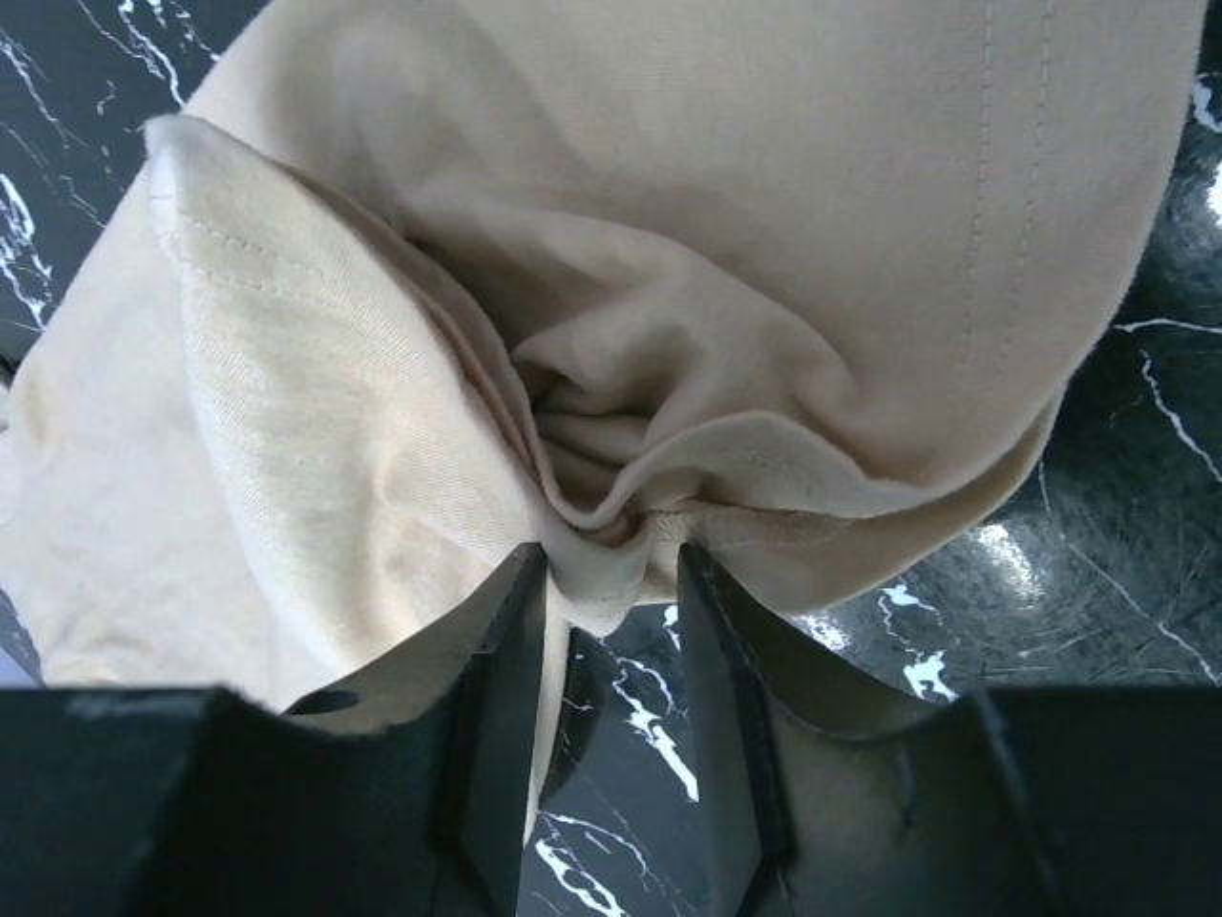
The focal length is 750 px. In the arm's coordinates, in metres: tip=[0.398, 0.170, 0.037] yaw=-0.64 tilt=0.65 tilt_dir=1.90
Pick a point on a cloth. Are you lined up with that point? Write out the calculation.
Cloth: pixel (600, 281)
Spot straight below the gripper: (609, 564)
Offset right in the image: about -0.009 m
Offset up in the image: about 0.052 m
Image right, in the arm's axes = (cos(yaw), sin(yaw)) = (cos(-0.64), sin(-0.64)) = (0.802, -0.597)
Image up, in the arm's axes = (-sin(yaw), cos(yaw)) = (0.597, 0.802)
Move = offset right * image right + offset up * image up = -0.009 * (0.802, -0.597) + 0.052 * (0.597, 0.802) = (0.024, 0.047) m
Goal = tip + move = (0.398, 0.170) + (0.024, 0.047) = (0.422, 0.217) m
Distance to move = sqrt(0.024^2 + 0.047^2) = 0.053 m
Lined up (within 0.02 m)? 0.053 >= 0.02, so no
